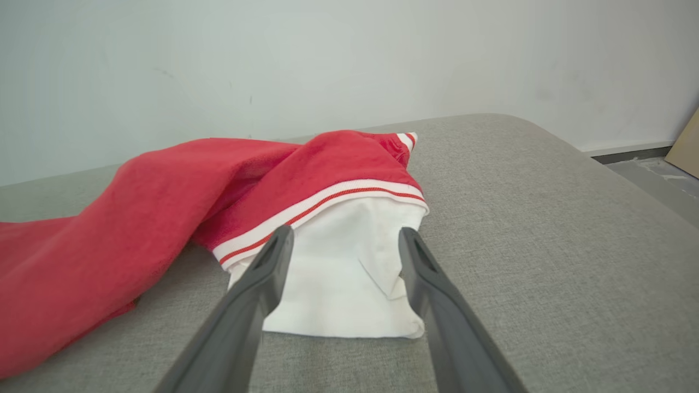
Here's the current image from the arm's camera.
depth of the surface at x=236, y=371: 63mm
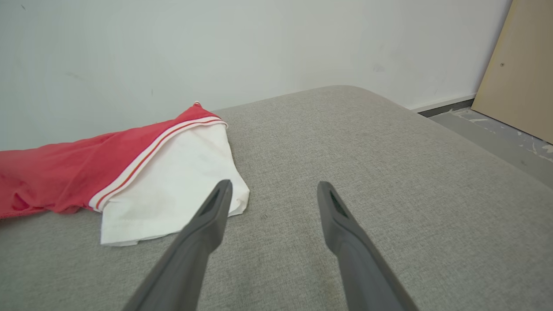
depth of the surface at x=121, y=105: 581mm
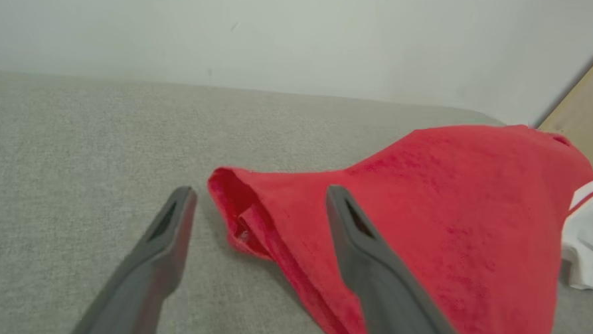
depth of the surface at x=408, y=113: 444mm
